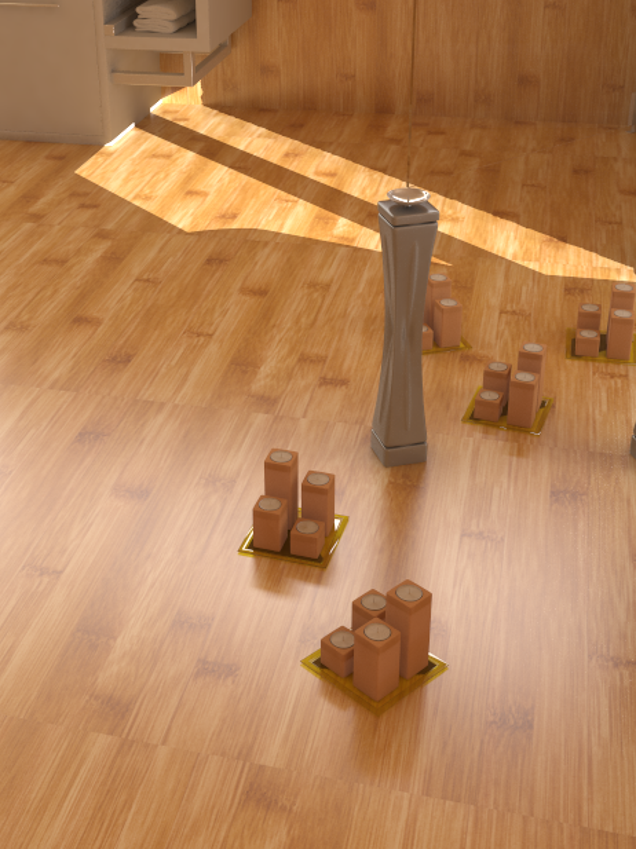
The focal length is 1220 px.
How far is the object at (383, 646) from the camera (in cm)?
162.3
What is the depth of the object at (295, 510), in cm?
189.6
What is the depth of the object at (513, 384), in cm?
222.3
